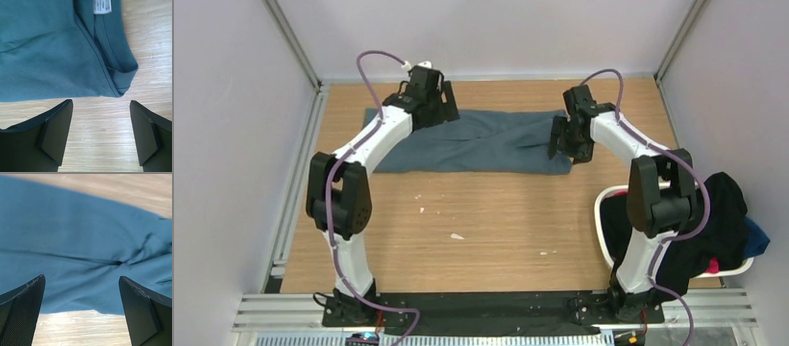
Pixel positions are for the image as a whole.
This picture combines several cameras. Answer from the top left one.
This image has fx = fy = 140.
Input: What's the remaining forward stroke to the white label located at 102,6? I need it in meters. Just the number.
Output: 0.076
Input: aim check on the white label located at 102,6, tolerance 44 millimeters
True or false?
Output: false
